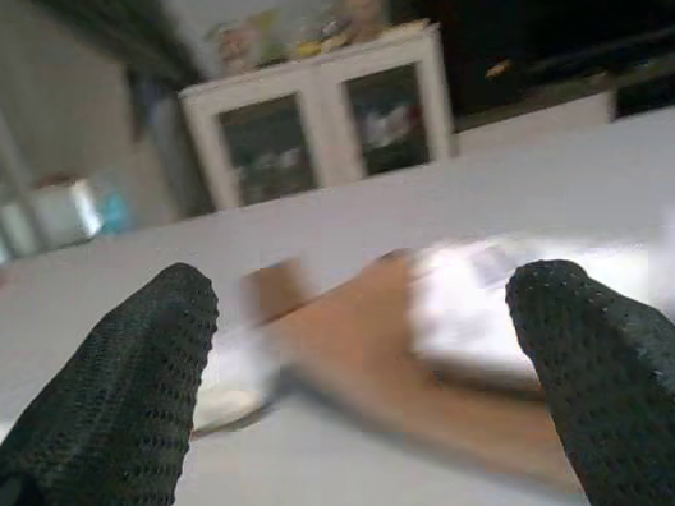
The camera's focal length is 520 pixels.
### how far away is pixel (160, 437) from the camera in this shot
2.9 inches

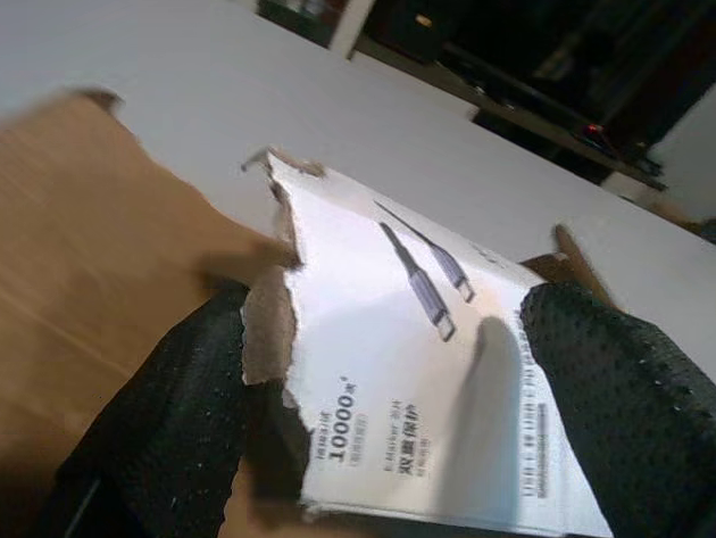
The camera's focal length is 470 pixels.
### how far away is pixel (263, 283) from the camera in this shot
3.5 inches

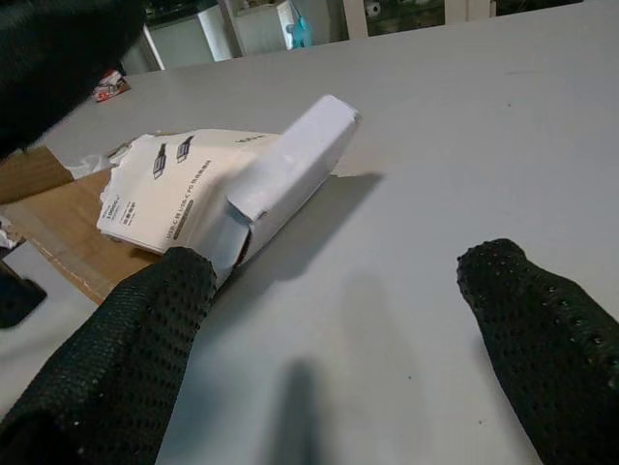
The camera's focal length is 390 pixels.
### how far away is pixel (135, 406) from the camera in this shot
2.5 inches

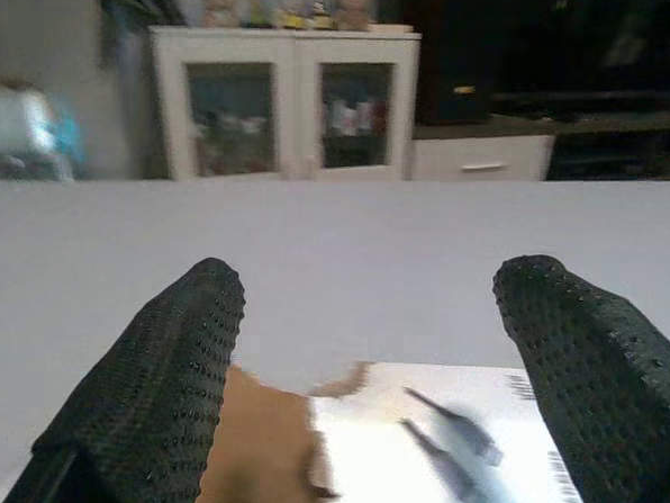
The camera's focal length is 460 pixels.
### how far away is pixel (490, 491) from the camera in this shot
5.7 inches

